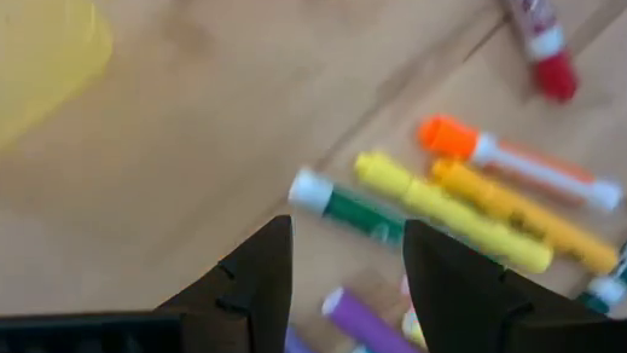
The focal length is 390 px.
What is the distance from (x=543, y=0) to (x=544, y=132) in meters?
0.07

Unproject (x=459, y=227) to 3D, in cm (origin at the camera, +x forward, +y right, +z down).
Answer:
(21.1, 7.9, 2.8)

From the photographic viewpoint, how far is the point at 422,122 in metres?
0.22

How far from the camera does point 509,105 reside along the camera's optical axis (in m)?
0.23

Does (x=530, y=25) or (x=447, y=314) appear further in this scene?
(x=530, y=25)

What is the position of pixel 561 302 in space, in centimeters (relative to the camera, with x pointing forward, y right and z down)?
(6.3, 4.1, 2.1)

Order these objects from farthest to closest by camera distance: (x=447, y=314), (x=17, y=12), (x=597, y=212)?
(x=597, y=212) > (x=17, y=12) > (x=447, y=314)

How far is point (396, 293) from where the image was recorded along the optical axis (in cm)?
22.3

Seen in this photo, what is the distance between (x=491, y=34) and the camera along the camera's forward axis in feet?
0.73

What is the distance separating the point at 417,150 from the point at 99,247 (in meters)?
0.18

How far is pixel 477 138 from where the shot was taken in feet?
0.69

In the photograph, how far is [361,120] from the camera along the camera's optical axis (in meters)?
0.21

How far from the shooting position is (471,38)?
221mm

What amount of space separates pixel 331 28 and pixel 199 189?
0.363 ft

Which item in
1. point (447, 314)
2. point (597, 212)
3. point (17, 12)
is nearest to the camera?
point (447, 314)

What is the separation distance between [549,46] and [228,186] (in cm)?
19.0

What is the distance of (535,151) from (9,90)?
0.28 m

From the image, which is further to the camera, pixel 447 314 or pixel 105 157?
pixel 105 157

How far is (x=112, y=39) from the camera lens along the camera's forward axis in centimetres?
19.4

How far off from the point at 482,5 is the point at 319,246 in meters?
0.17

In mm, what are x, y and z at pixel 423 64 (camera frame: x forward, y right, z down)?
(218, 62, -63)

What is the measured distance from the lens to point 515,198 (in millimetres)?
214
